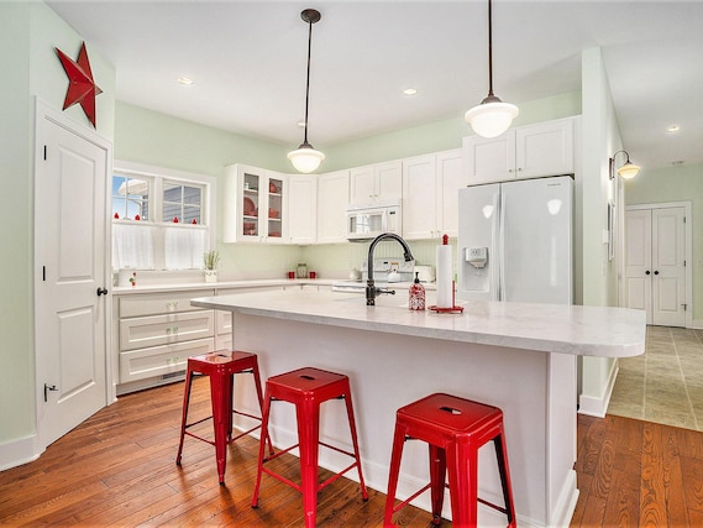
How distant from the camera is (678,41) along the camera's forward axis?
2.97m

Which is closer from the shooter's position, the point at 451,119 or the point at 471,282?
the point at 471,282

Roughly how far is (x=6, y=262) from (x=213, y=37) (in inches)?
76.3

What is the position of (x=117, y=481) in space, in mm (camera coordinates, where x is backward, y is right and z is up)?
(-2198, -1193, -1112)

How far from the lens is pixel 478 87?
12.4 ft

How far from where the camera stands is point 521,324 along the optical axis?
1535mm

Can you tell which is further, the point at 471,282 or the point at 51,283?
the point at 471,282

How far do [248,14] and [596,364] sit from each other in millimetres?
3435

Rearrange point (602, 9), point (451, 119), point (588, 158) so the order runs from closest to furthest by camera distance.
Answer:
point (602, 9) → point (588, 158) → point (451, 119)

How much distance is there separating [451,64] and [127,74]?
266 centimetres

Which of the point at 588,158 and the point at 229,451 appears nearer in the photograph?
the point at 229,451

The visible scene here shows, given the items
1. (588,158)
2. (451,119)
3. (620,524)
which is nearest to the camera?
(620,524)

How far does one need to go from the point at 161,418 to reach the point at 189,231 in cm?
227

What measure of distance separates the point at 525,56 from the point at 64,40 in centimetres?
322

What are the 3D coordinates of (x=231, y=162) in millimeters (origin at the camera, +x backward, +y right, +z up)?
(-5157, -1442, 1221)

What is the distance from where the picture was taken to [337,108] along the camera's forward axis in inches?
171

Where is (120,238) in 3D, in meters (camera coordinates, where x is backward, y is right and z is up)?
(-4.23, -2.27, 0.26)

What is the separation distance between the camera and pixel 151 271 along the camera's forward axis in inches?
173

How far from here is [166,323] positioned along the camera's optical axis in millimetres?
3891

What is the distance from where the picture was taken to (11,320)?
2432mm

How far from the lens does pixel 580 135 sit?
334 centimetres

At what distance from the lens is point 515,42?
3.02 metres

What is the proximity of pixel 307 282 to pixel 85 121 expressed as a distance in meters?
2.94
